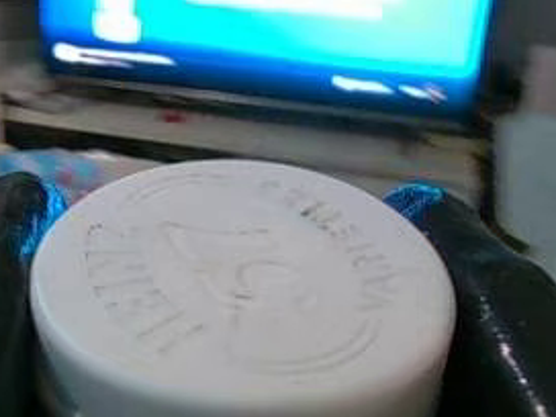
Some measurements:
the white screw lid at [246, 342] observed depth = 0.066 meters
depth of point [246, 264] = 0.074 meters
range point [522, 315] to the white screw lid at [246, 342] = 0.023 meters
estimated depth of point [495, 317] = 0.072 meters
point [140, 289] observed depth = 0.070 meters
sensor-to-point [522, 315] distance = 0.072 meters
